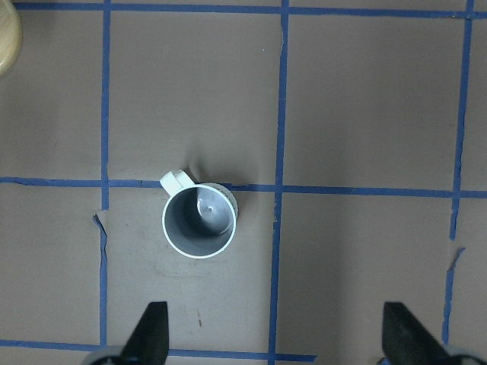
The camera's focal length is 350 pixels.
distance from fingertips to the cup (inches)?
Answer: 13.2 inches
